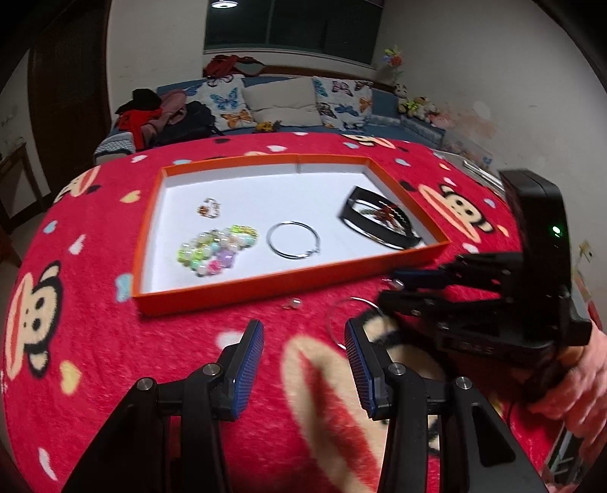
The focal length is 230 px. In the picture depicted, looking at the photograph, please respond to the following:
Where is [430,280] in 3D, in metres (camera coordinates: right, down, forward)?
(0.113, 0.015, 0.187)

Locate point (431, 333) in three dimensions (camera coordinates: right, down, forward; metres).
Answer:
(0.112, 0.061, 0.178)

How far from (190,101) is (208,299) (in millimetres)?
1645

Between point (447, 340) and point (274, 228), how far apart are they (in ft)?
0.60

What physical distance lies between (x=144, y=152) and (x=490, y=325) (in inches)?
22.01

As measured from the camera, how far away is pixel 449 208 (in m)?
0.34

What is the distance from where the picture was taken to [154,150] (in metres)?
0.35

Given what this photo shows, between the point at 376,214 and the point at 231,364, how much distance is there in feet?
0.79

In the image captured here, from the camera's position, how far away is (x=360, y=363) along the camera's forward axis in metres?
0.09

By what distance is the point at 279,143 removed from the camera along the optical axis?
1.285 feet

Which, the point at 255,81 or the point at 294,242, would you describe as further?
the point at 255,81

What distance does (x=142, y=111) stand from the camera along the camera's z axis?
865 millimetres

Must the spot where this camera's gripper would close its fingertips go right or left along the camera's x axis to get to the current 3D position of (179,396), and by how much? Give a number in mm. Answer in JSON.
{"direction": "left", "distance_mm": 44}

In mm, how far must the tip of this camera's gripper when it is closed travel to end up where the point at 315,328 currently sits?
44

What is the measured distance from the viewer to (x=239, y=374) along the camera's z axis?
0.256ft

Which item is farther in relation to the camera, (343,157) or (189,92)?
(189,92)

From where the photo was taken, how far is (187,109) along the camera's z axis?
108.5cm

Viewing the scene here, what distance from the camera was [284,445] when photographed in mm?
112

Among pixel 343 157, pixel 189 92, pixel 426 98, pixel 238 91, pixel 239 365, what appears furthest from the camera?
pixel 426 98

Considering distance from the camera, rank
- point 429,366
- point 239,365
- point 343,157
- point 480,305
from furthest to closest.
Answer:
1. point 343,157
2. point 429,366
3. point 480,305
4. point 239,365

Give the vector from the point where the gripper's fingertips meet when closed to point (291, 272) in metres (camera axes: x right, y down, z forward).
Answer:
(-0.009, -0.029, 0.035)

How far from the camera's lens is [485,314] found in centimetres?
11.4

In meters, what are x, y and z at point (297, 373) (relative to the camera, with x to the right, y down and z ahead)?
(-0.004, 0.074, 0.147)

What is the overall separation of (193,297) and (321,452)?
136 mm

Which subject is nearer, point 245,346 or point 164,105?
point 245,346

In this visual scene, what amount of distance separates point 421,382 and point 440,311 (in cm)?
8.7

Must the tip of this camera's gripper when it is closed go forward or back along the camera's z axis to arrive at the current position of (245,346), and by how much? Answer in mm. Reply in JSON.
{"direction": "back", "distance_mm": 35}
